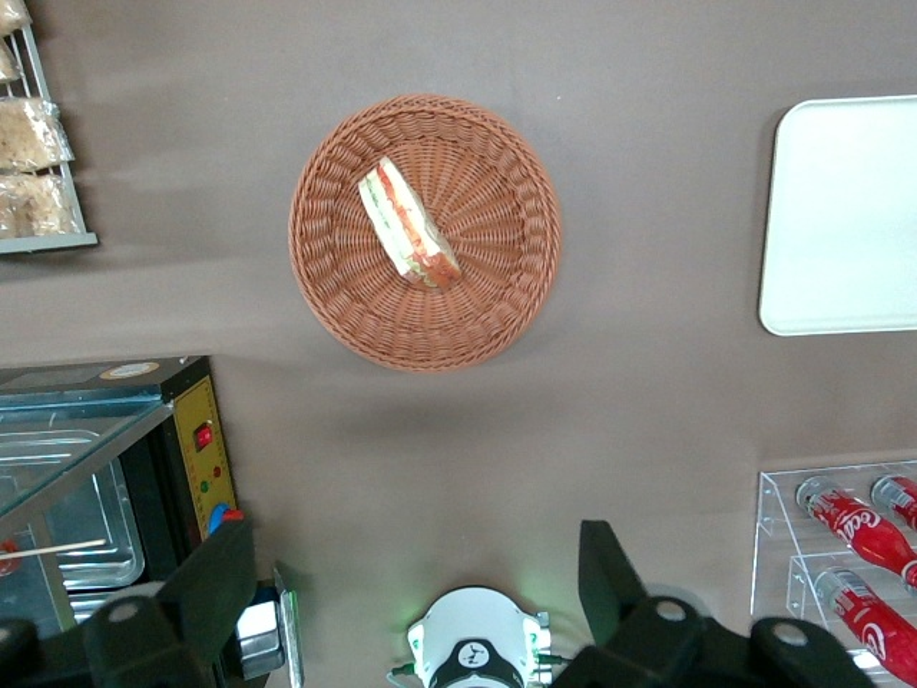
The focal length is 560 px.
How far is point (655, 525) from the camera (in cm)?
75.3
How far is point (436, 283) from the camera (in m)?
0.585
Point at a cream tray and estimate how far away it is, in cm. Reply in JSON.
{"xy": [844, 215], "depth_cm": 64.0}
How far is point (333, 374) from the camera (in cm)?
69.5
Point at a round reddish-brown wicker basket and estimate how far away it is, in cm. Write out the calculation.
Location: (495, 295)
Edges: (424, 95), (424, 371)
Apparent size = 371 - 95 = 276 px
True size: about 29.2 cm
Depth = focal length * true size / apparent size = 560 * 29.2 / 276 = 59.2 cm
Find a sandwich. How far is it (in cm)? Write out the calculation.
Location: (409, 227)
Edges: (368, 172), (441, 287)
Apparent size = sqrt((441 - 368)^2 + (287 - 172)^2) = 136 px
True size: about 14.5 cm
Depth = focal length * true size / apparent size = 560 * 14.5 / 136 = 59.7 cm
